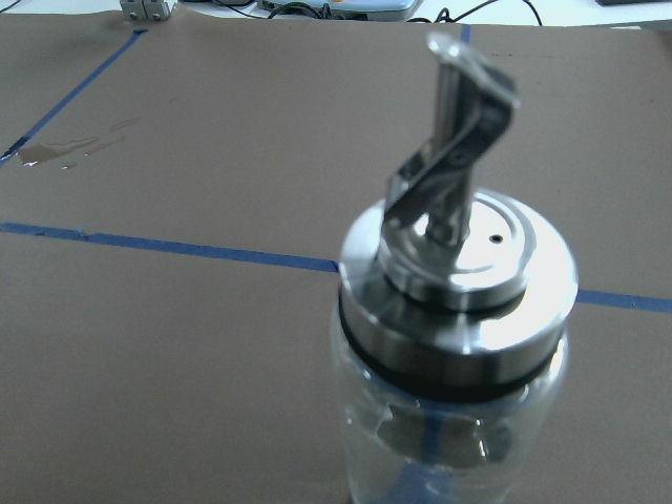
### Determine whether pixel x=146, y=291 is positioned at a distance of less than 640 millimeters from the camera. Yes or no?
yes

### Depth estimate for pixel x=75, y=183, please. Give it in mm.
roughly 407 millimeters

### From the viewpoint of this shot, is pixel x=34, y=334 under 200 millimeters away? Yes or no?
no

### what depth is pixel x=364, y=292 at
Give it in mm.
roughly 117 millimeters

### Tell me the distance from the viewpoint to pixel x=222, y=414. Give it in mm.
roughly 260 millimeters

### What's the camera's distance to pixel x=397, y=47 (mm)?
roughly 548 millimeters

